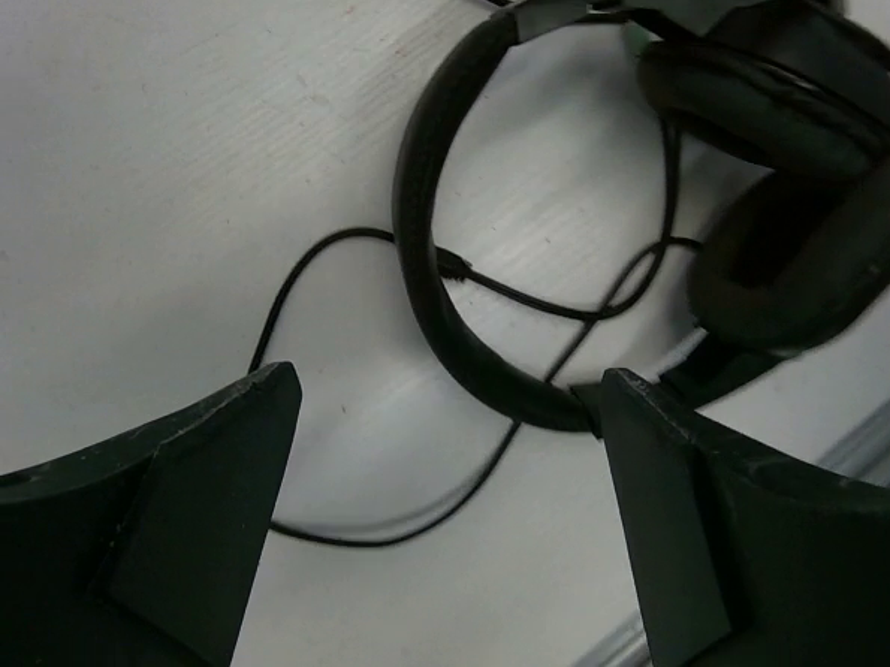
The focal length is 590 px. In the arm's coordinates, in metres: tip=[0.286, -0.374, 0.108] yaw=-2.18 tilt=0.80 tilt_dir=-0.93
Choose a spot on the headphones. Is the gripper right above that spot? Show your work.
Headphones: at (759, 68)
Spot straight below the gripper: (387, 327)
Error right in the picture ≈ 0.103 m
Error up in the picture ≈ 0.088 m
Picture right, in the arm's axes = (cos(yaw), sin(yaw)) = (cos(-2.18), sin(-2.18)) = (-0.572, -0.820)
Picture up, in the arm's axes = (-sin(yaw), cos(yaw)) = (0.820, -0.572)
Move = error right · picture right + error up · picture up = 0.103 · (-0.572, -0.820) + 0.088 · (0.820, -0.572) = (0.013, -0.135) m
Goal = tip + move = (0.286, -0.374) + (0.013, -0.135) = (0.299, -0.509) m
Length of the move = √(0.013² + (-0.135)²) = 0.136 m
Lined up (within 0.02 m)? 0.136 ≥ 0.02, so no
